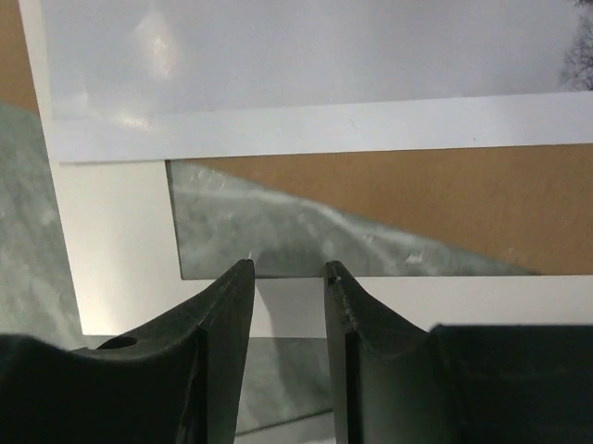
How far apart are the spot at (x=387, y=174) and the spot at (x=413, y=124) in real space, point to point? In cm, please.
1.9 centimetres
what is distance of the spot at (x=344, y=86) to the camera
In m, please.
0.137 metres
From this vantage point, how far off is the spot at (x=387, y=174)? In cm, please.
14.1 centimetres
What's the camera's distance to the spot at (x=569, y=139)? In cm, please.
12.8 centimetres
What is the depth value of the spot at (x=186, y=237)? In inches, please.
6.3 inches
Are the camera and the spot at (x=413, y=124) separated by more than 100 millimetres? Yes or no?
Yes
